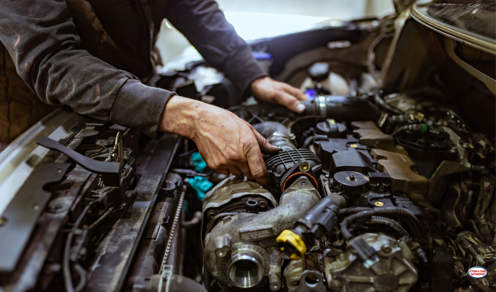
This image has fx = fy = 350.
[request] Which is nearer to the camera, would you say: the intake pipe at (342, 108) or the spot at (409, 62)?
[reply] intake pipe at (342, 108)
[request] Guess how far the spot at (132, 52) is from the lens. Answer in cm. Digits only.
[reply] 73.9
[request] Straight-line distance, the intake pipe at (342, 108) to the spot at (132, 52), in cm? Digits only.
[reply] 45.3
[request] What's the distance to the spot at (191, 236) from the camera position, in cm? Digits only.
[reply] 73.0
